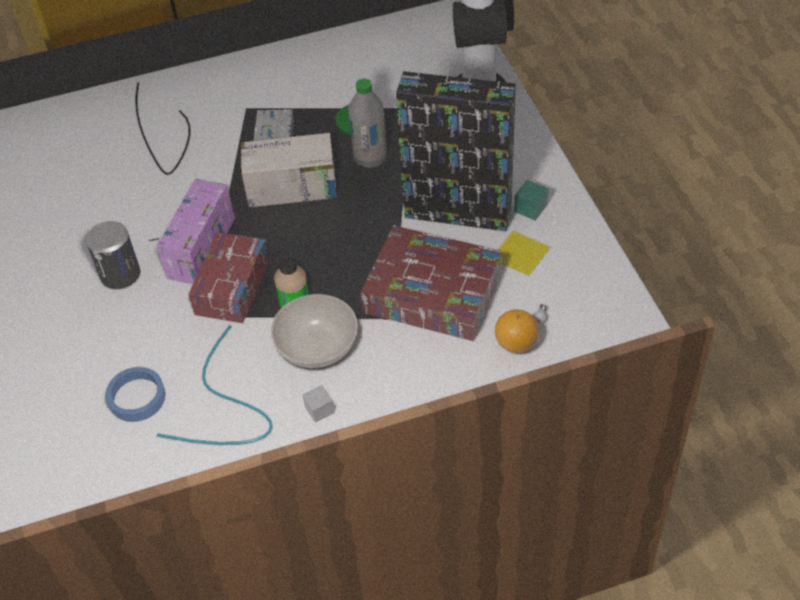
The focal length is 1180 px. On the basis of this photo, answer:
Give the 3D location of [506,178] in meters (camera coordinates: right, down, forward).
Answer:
(0.185, -0.212, 2.051)

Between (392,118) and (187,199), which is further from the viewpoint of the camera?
(392,118)

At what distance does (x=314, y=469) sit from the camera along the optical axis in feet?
5.866

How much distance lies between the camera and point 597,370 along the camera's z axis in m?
1.837

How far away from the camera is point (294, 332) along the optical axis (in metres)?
2.024

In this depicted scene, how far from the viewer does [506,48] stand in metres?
3.645

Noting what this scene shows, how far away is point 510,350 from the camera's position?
77.05 inches

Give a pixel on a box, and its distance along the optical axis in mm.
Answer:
(229,277), 2042 mm

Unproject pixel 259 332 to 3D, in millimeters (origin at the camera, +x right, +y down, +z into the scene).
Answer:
(-243, 56, 2041)

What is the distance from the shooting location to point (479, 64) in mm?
2278

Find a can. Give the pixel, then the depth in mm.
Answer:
(113, 255), 2044 mm

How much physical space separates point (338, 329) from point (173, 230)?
0.345 meters

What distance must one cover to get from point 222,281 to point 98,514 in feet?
1.640

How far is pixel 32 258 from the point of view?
2176 millimetres

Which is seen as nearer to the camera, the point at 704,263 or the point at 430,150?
the point at 430,150

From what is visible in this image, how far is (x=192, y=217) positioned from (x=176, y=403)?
1.139ft

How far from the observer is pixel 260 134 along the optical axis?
2.312 m

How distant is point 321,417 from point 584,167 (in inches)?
64.22
